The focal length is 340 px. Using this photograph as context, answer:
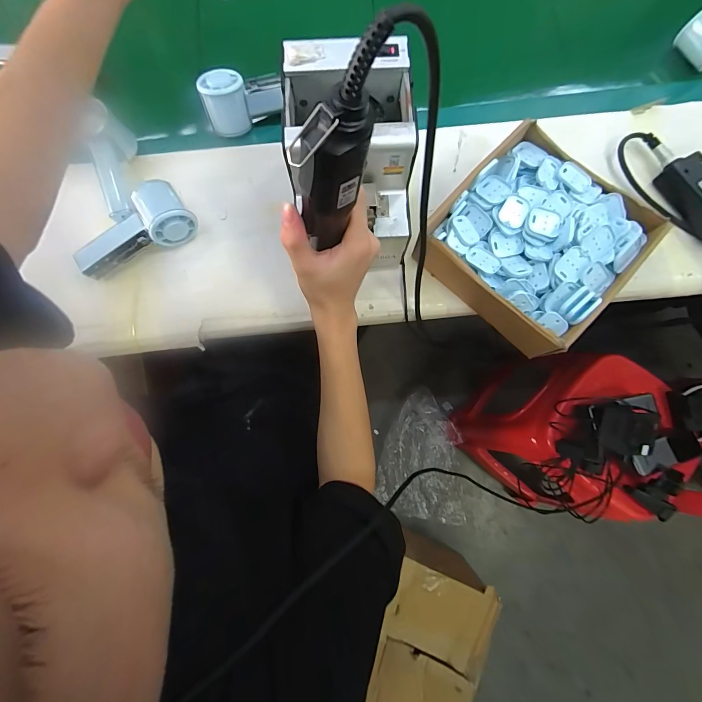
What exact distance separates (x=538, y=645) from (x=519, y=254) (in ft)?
3.525

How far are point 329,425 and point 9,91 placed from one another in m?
0.425

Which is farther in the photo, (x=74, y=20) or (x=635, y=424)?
(x=635, y=424)

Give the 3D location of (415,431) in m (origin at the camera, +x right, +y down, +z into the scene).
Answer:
(0.204, 0.254, 1.075)

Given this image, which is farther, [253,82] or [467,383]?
[467,383]

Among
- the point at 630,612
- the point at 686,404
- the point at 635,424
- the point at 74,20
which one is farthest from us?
the point at 630,612

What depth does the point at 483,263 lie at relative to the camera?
394 mm

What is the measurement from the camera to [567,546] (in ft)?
3.111

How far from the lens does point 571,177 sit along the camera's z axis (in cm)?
39.5

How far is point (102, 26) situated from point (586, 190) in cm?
51.8

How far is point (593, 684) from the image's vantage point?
79.8 cm

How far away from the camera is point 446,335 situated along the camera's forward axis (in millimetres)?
1176

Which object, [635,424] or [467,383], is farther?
[467,383]

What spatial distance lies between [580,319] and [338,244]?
0.271m

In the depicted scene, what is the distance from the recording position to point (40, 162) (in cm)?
32.7

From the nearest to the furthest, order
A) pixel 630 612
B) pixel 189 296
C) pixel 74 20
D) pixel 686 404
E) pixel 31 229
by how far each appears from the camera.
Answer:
pixel 74 20 → pixel 31 229 → pixel 189 296 → pixel 686 404 → pixel 630 612

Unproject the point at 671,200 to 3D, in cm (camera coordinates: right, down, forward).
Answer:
(40.8, -19.1, 43.2)

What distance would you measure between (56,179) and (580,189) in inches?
22.12

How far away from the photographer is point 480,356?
1.097 metres

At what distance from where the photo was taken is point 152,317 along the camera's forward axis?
1.381 ft

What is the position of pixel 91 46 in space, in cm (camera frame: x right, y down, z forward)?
(-23.9, -28.0, 31.3)

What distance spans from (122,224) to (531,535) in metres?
1.221

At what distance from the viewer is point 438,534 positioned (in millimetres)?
1047
